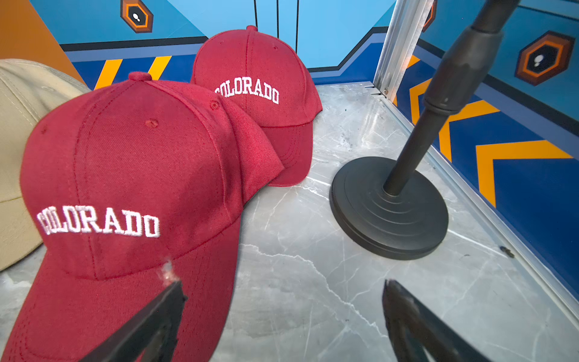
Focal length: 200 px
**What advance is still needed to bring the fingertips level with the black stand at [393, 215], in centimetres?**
9.5 centimetres

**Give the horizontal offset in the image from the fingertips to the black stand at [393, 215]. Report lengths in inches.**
4.1 inches right

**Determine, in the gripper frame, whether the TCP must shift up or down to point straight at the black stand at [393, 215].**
down

